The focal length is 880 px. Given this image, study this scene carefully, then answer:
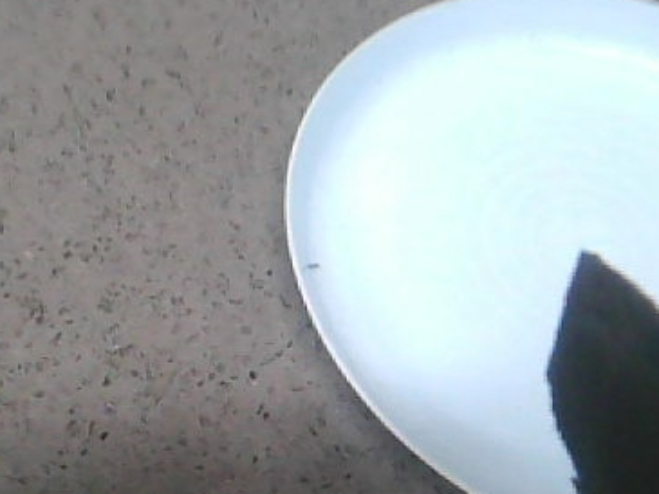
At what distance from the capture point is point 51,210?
0.276m

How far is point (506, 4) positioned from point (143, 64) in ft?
0.426

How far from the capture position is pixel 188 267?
27.0 cm

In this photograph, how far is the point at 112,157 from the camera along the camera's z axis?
0.287 m

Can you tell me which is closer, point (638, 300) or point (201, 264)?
point (638, 300)

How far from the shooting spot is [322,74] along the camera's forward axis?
312 millimetres

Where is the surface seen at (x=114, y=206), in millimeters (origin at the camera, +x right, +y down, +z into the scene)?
(-68, -13, 278)

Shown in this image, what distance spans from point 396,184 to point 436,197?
0.52 inches

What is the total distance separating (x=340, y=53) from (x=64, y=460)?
0.167 m

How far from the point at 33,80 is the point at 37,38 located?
0.065 ft

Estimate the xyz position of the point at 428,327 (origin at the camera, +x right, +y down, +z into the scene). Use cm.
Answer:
(2.9, 2.3, 26.9)

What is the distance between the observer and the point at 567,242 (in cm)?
28.6

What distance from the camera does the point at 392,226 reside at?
11.20 inches

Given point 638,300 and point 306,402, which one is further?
point 306,402

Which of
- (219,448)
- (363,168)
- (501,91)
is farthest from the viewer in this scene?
(501,91)

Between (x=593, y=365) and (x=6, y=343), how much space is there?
197 millimetres

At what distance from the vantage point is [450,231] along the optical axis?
285 millimetres

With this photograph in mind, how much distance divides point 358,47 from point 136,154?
0.270 ft

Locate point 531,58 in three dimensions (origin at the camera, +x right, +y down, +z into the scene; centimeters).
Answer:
(7.1, -6.7, 31.7)

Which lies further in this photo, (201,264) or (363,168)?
(363,168)

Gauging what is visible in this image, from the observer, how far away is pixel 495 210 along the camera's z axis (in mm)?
290

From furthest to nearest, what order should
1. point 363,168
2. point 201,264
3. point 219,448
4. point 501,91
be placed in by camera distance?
1. point 501,91
2. point 363,168
3. point 201,264
4. point 219,448

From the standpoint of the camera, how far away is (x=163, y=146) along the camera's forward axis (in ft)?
0.955
